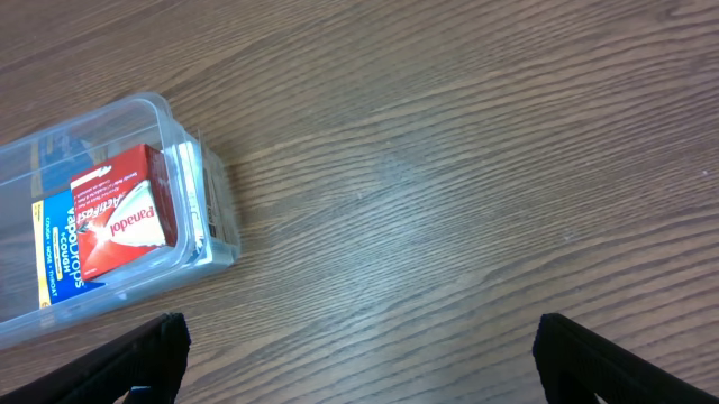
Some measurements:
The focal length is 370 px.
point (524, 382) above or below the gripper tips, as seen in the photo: Below.
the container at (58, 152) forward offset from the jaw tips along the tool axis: 20.1 cm.
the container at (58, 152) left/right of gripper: Left.
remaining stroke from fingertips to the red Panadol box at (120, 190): 17.6 cm.
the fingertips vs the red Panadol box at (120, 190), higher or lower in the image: Lower.
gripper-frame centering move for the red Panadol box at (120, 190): Left: 17.7 cm, down: 3.4 cm.
